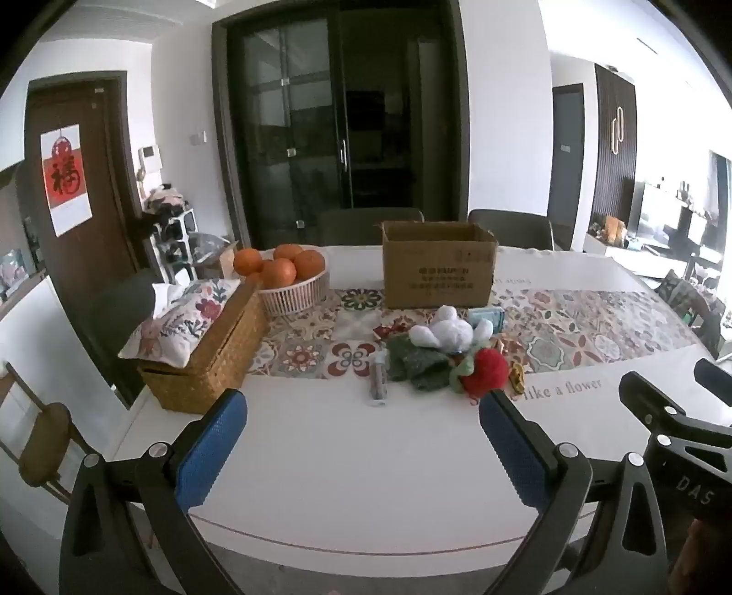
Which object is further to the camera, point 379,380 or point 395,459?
point 379,380

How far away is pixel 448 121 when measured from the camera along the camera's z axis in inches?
57.58

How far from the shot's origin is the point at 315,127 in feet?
4.83

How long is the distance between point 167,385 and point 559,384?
2.106 ft

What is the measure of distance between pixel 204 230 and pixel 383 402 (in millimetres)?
1960

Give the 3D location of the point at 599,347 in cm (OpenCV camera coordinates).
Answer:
(50.6, 7.7, 44.1)

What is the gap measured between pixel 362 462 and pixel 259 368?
0.841 ft

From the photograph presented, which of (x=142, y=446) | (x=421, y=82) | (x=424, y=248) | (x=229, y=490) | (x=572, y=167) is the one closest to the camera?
(x=229, y=490)

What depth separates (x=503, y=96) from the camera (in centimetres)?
115.5

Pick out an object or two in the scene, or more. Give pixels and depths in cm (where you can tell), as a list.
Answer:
- open cardboard box [437,270]: 54.4 cm
- small clear tube [379,380]
- red pompom strawberry [485,372]: 36.5 cm
- table [343,458]: 32.9 cm
- wicker tissue box [206,353]: 37.2 cm
- white plush toy [446,331]: 44.9 cm

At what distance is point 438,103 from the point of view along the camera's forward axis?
1406mm

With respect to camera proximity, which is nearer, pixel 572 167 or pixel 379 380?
pixel 379 380

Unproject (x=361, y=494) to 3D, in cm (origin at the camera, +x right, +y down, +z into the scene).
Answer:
(-0.2, 21.9, 28.5)

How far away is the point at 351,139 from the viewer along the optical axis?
5.150ft

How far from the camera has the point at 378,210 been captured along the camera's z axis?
0.91 m

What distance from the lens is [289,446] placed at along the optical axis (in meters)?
0.34

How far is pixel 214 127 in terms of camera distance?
1362 mm

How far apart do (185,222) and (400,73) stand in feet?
5.76
